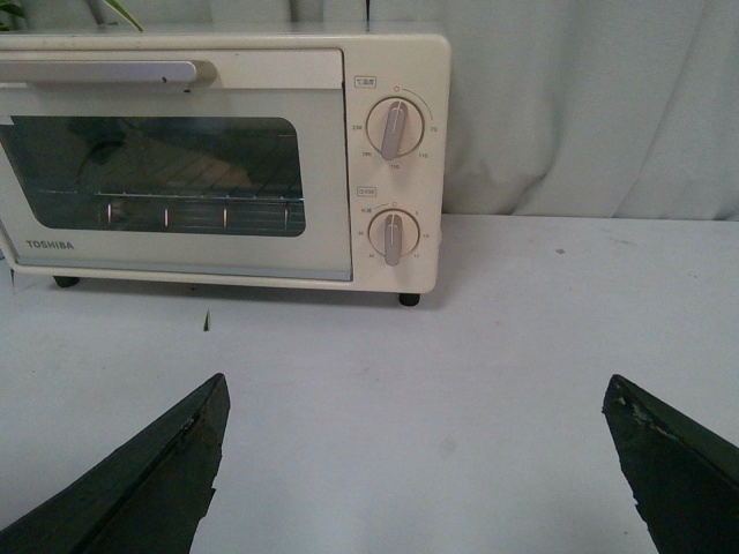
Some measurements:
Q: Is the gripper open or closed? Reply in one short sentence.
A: The gripper is open, with a wide gap between its two fingers.
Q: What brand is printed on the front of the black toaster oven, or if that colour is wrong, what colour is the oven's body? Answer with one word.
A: Cream
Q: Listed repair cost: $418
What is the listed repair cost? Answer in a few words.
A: It is $418.
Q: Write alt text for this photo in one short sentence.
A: A small countertop appliance stands on a white surface in front of a pale curtain, with two dark gripper fingers in the foreground.
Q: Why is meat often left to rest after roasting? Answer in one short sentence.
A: Resting lets the juices settle, so less is lost when the meat is cut.
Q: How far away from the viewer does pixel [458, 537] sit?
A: The camera sees pixel [458, 537] at a depth of 223 mm.
